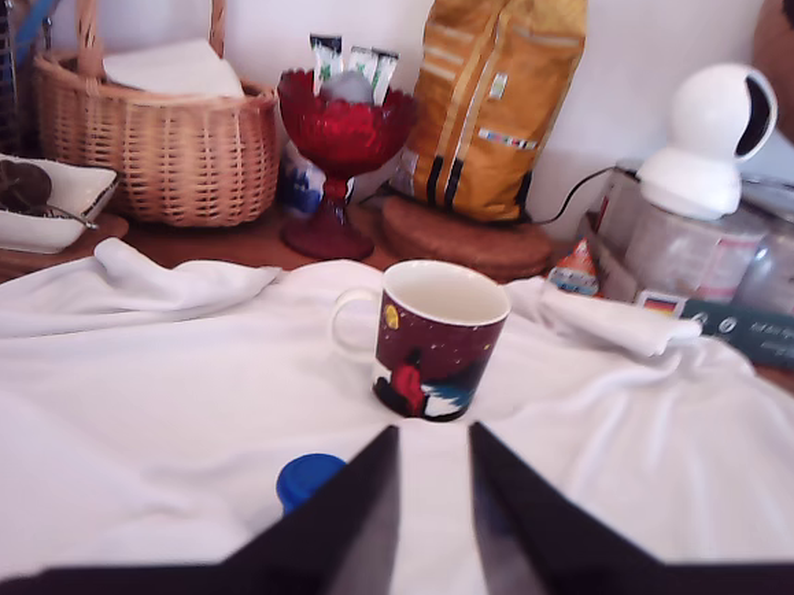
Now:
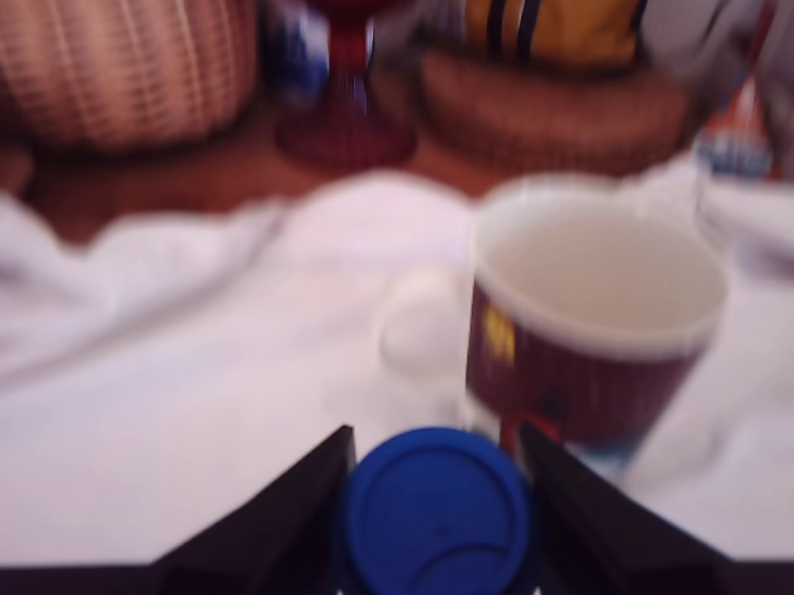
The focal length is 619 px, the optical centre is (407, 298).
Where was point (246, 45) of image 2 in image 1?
[271, 180]
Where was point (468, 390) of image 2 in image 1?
[376, 357]
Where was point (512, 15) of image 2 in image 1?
[442, 183]
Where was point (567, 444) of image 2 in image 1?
[422, 380]
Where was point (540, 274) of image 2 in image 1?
[422, 303]
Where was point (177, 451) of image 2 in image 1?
[213, 372]
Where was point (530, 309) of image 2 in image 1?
[404, 297]
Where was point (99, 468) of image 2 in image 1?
[171, 372]
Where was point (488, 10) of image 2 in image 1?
[427, 178]
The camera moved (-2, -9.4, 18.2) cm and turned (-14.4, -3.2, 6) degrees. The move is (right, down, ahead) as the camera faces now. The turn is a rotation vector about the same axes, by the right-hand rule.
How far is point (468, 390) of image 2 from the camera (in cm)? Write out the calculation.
Same point in image 1: (376, 357)
Lens distortion: small
With the camera's turn undone = (376, 357) rotated by (14.4, 3.2, -6) degrees = (409, 202)
Shift in y = 202 - 390 = -188 px
Pixels from centre = 202 - 298 = -96 px
Depth = (focal length * move down - pixels from centre * move ahead) / shift = (619 * (-9.4) - (-96) * 18.2) / (-188) = (-5818.6 - (-1747.2)) / (-188) = -4071.4 / (-188) = 21.7 cm
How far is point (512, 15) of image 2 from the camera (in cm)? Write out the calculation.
Same point in image 1: (442, 183)
Lens distortion: small
With the camera's turn undone = (442, 183) rotated by (14.4, 3.2, -6) degrees = (459, 4)
Shift in x = 459 - 512 = -53 px
Pixels from centre = 459 - 407 = 52 px
Depth = (focal length * move right - pixels from centre * move ahead) / shift = (619 * (-2) - 52 * 18.2) / (-53) = (-1238 - 946.4) / (-53) = -2184.4 / (-53) = 41.2 cm
